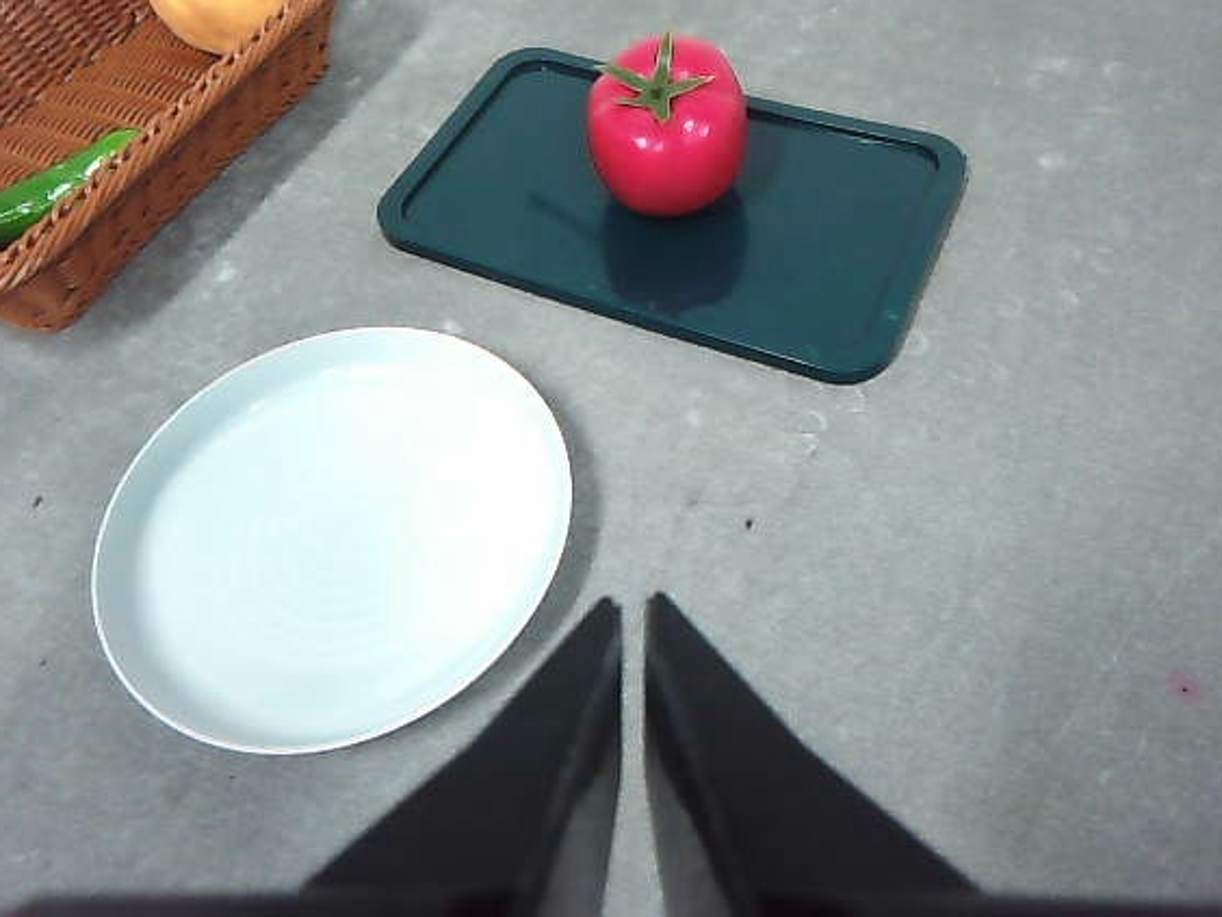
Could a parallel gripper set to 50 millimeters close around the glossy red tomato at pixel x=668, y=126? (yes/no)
No.
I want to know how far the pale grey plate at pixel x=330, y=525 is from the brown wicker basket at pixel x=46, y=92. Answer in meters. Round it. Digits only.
0.37
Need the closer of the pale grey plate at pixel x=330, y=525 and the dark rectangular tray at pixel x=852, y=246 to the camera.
pale grey plate
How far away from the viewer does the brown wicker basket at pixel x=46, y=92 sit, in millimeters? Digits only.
576
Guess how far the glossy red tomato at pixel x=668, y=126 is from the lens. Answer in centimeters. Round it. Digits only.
44
